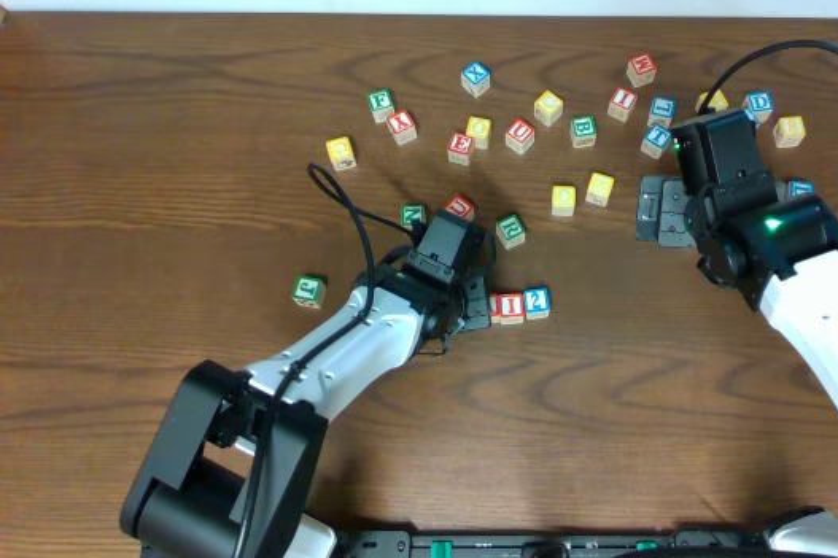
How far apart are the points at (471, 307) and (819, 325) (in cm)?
41.5
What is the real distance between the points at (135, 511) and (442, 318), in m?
0.293
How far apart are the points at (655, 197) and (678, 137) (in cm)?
13.4
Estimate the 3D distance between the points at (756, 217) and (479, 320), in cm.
36.7
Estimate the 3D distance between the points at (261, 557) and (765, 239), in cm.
39.3
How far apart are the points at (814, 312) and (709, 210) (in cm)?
13.7
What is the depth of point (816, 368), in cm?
50.0
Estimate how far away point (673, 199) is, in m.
0.695
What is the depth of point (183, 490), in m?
0.448
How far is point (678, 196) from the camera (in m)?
0.694
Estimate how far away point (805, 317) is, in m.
0.487
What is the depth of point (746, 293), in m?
0.545
